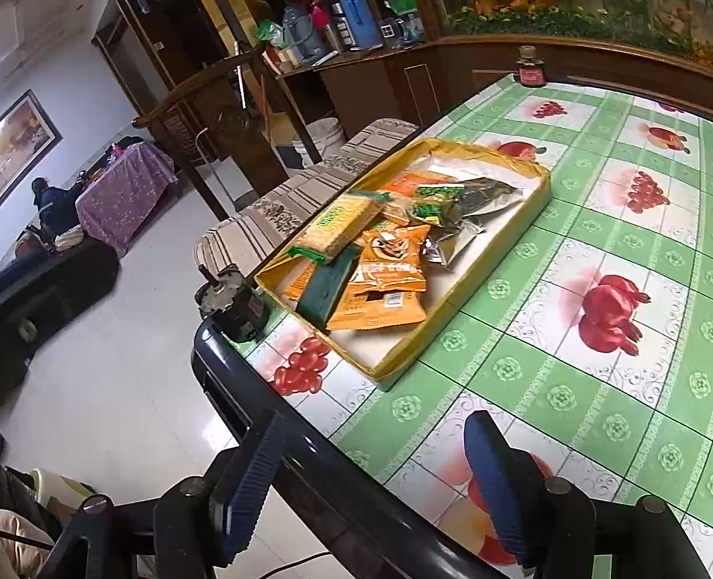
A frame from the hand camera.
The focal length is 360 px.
Q: Range to point <241, 151> in millimeters? Number only.
A: 967
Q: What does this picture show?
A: It shows a gripper's view of an open box of wrapped snacks on a table with a fruit-patterned cover in an indoor room.
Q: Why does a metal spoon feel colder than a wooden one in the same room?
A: Metal conducts heat away from your hand faster than wood does.
Q: Which one is closer to the lens, point <174, 78> or the table at pixel <624, 249>, in this image?
A: table at pixel <624, 249>
Q: How far does the camera sit from the snacks at pixel <380, 255> in millimeters? Number only.
A: 308
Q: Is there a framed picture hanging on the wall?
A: Yes, on the left.
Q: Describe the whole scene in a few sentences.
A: A table with a green and white fruit-patterned cover fills much of the view, and a shallow box of packaged snacks sits on it. Beside it is a wooden seat with a striped cushion, and a cluttered counter stands behind. The dark fingers of a gripper reach in from the bottom, and a pale floor and another covered table can be seen on the left.
